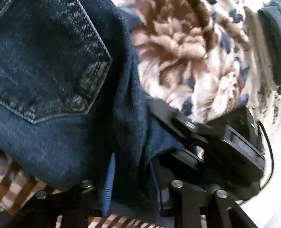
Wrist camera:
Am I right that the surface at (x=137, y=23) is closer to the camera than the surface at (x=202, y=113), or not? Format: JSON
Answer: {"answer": true}
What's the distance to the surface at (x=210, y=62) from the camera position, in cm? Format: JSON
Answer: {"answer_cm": 22.3}
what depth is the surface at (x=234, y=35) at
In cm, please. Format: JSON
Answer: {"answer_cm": 24.1}
